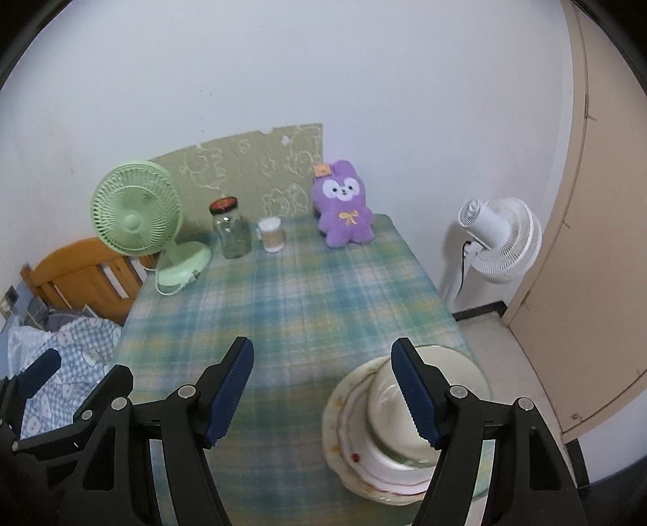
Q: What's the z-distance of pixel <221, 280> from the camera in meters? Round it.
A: 0.55 m
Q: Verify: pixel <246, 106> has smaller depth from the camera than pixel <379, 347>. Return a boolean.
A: false
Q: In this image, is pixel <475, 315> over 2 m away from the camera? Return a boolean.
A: false
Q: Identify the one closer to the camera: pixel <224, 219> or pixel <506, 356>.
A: pixel <224, 219>
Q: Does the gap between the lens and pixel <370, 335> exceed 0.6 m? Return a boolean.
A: false
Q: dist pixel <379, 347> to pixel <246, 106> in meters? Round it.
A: 0.61 m
